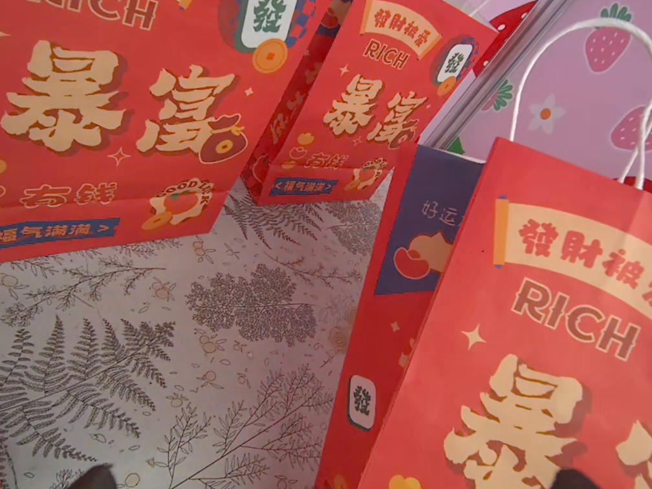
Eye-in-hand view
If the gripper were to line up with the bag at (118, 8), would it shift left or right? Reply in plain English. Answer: The side of the gripper that the bag at (118, 8) is on is the left.
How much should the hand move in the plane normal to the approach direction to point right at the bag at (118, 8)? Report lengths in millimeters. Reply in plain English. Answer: In the gripper frame, pointing the fingers straight at the bag at (118, 8) calls for a shift of 116mm to the left and 86mm up.
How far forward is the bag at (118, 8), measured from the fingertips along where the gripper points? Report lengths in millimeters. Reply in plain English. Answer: Along the gripper's pointing direction, the bag at (118, 8) lies ahead of the fingertips by 184mm.
